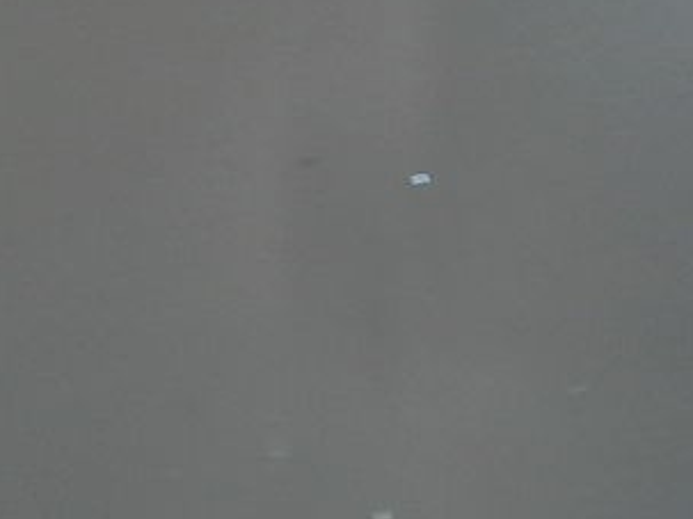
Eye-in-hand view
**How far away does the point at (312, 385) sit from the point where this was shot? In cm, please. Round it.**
32

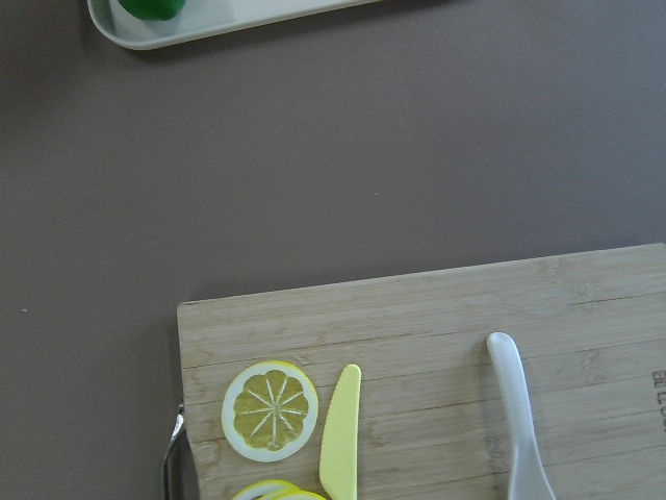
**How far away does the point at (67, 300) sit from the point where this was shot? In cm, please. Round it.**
31

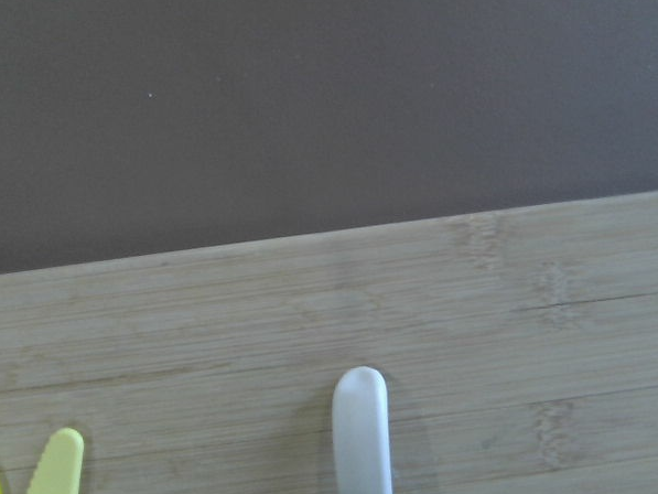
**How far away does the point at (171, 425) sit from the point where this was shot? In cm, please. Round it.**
16

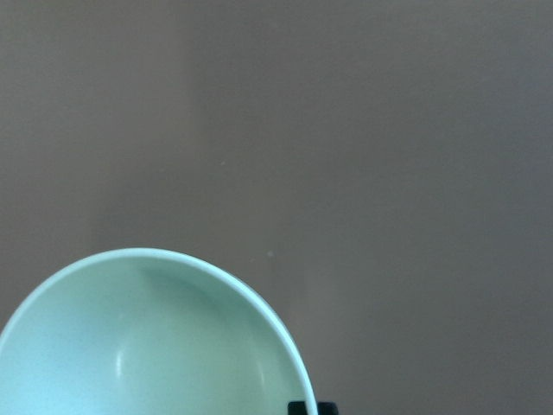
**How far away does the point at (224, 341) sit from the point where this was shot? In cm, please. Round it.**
19

